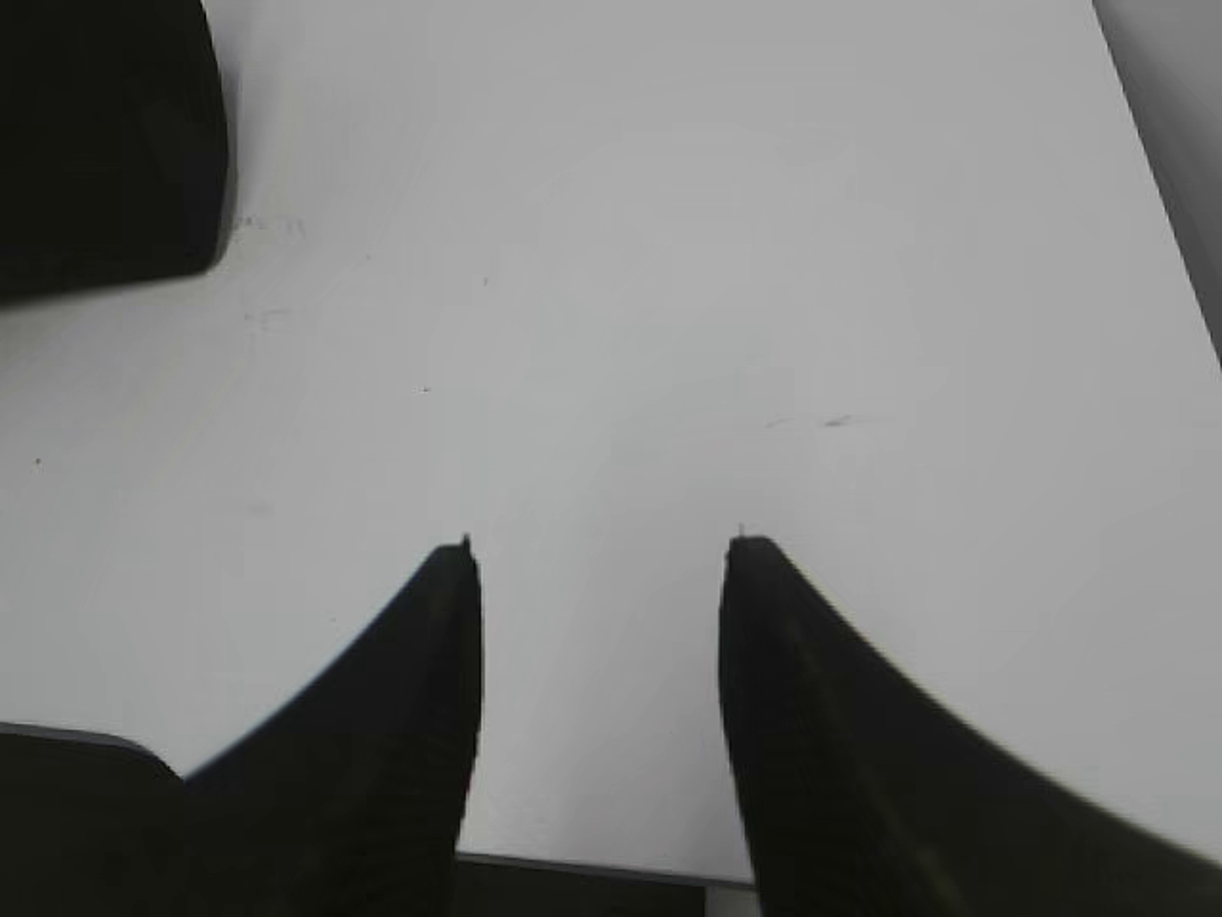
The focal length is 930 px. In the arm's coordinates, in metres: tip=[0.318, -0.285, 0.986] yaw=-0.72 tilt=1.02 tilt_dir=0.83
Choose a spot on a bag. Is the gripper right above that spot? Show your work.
Bag: pixel (105, 144)
Where the gripper would land: (579, 877)
Gap right in the picture ≈ -0.184 m
Gap up in the picture ≈ 0.251 m
Picture right, in the arm's axes = (cos(yaw), sin(yaw)) = (cos(-0.72), sin(-0.72)) = (0.752, -0.659)
Picture up, in the arm's axes = (-sin(yaw), cos(yaw)) = (0.659, 0.752)
Move = gap right · picture right + gap up · picture up = -0.184 · (0.752, -0.659) + 0.251 · (0.659, 0.752) = (0.027, 0.310) m
Target = tip + move = (0.318, -0.285) + (0.027, 0.310) = (0.345, 0.025) m
Distance to move = √(0.027² + 0.310²) = 0.311 m
Lined up (within 0.02 m)? 0.311 ≥ 0.02, so no
